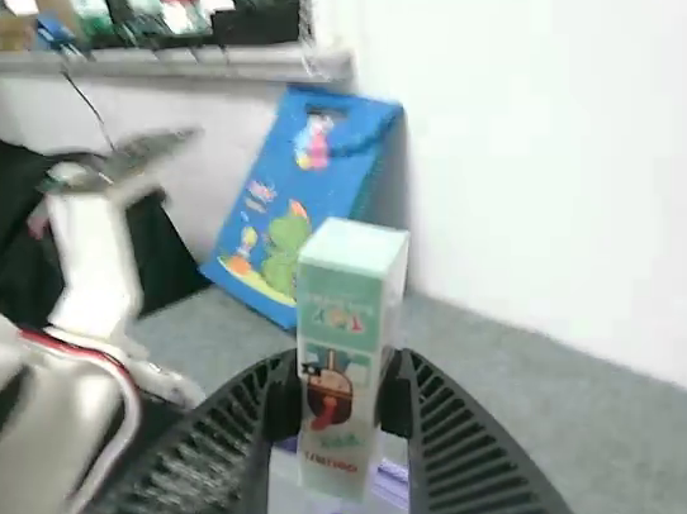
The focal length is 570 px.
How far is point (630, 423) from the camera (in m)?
0.450
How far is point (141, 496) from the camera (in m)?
0.084
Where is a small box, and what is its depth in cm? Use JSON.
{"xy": [351, 266], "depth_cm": 10.6}
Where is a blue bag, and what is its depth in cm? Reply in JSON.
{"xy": [314, 167], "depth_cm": 63.7}
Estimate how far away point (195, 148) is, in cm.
89.1
